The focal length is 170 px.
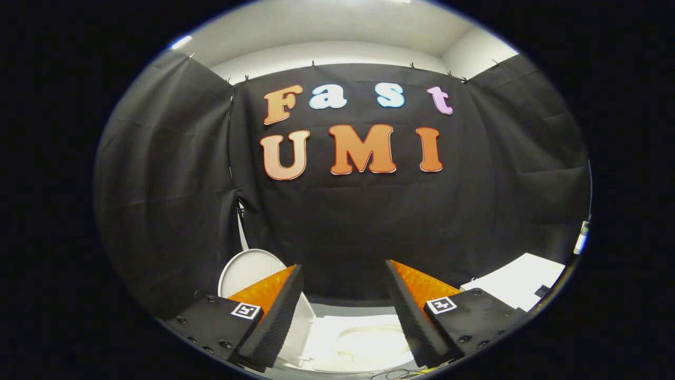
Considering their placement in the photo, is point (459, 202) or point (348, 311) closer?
point (459, 202)

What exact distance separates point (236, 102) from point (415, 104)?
51.82 inches

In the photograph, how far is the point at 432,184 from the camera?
1033 millimetres

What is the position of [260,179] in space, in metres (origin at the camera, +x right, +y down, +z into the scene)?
(-0.612, -0.120, 1.161)

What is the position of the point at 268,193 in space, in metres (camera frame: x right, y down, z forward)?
(-0.549, 0.002, 1.185)

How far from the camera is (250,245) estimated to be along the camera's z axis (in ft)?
4.263

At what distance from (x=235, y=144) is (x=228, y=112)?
0.302m

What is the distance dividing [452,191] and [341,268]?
3.590 ft

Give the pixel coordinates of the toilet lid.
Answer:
[248, 269]

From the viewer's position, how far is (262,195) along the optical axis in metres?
1.202

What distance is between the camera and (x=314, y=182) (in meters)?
1.112

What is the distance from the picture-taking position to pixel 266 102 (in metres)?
0.992

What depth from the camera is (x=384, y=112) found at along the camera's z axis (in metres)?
0.988

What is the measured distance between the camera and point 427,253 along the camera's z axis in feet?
3.638

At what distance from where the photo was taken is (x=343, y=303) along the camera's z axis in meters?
1.355

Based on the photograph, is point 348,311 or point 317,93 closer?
point 317,93

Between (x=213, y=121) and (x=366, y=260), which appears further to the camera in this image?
(x=366, y=260)

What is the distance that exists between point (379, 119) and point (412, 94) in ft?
1.231
